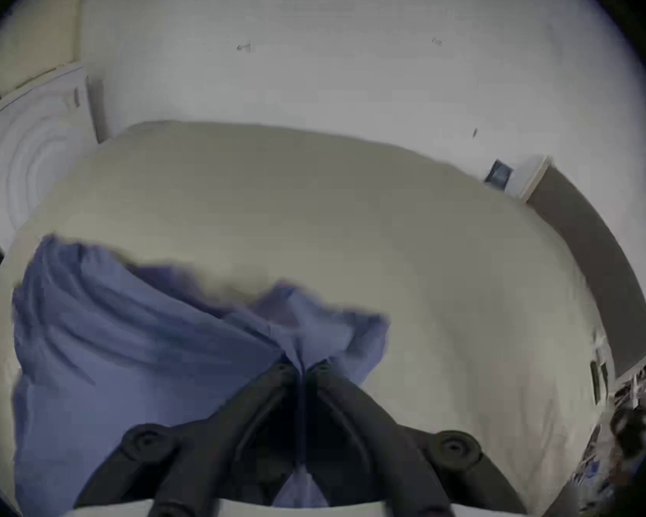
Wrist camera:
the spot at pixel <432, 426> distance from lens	0.164 meters.
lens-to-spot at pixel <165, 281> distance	0.192 meters.
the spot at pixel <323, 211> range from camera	0.342 meters.
